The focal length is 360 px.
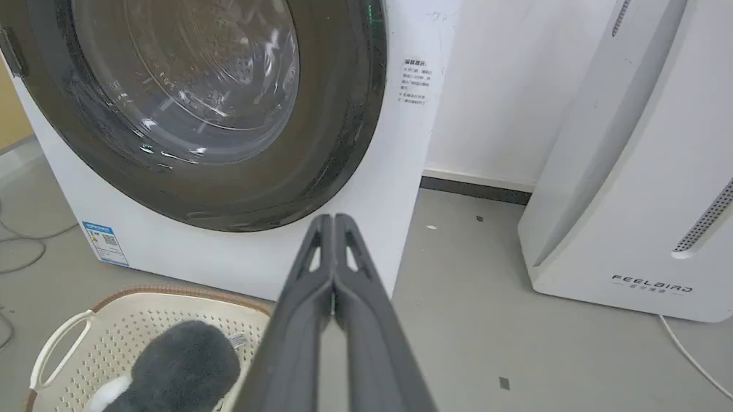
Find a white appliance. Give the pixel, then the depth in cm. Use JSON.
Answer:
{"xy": [660, 165], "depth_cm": 55.3}

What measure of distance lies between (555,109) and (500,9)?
0.872 feet

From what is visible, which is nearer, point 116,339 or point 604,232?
point 116,339

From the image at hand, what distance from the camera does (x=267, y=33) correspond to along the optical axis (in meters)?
0.41

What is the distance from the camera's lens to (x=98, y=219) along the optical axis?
0.61 meters

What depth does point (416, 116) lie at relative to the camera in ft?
1.33

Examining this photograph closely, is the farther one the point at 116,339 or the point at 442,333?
the point at 442,333

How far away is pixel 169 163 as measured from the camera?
0.48 meters

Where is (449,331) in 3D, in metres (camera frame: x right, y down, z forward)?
(0.157, 0.240, 0.701)

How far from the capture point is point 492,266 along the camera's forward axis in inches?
33.56

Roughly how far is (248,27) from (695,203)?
2.279 feet

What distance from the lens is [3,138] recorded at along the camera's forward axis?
89.6cm

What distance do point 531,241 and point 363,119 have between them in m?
0.61

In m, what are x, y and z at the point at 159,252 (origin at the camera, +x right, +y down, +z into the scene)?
(-0.390, 0.088, 0.632)

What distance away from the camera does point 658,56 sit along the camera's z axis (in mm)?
504

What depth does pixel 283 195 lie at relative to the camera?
18.00 inches

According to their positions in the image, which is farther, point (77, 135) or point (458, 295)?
point (458, 295)

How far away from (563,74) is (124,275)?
41.28 inches
